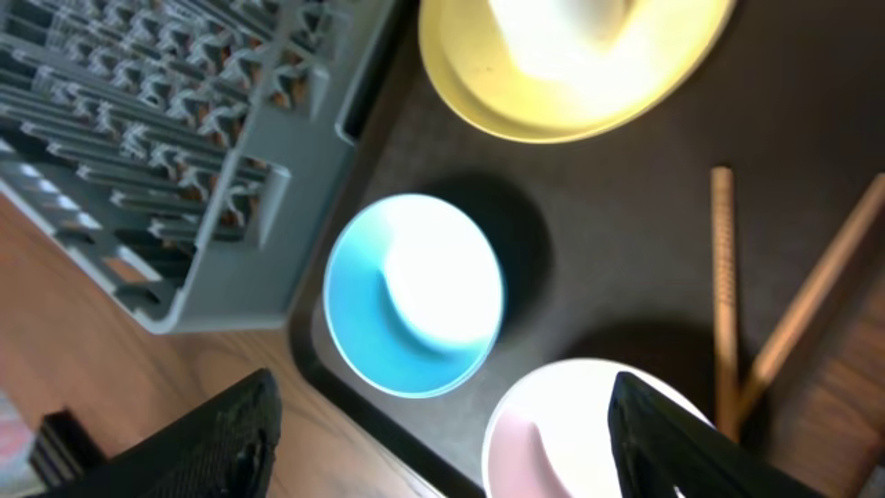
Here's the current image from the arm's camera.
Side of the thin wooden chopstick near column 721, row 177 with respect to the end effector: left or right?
I'd say right.
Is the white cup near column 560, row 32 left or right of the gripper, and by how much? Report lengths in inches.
2.7 in to the right, roughly.
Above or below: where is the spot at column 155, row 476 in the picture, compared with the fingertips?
The spot at column 155, row 476 appears below the fingertips in the picture.
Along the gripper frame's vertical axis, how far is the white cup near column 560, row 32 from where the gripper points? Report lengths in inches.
In the gripper's own frame, the vertical correction needed to align with the white cup near column 560, row 32 is 3.0 in up.
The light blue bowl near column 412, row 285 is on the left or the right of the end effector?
left
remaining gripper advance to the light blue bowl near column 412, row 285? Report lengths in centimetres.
20.3 cm forward.
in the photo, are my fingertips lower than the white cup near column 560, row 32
Yes.
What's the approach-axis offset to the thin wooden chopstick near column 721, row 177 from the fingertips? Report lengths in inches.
Approximately 6.3 in.
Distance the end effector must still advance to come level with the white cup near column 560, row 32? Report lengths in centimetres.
20.9 cm ahead.
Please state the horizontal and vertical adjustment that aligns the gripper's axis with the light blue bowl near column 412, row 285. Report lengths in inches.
Go 0.8 in to the left and 3.3 in down.
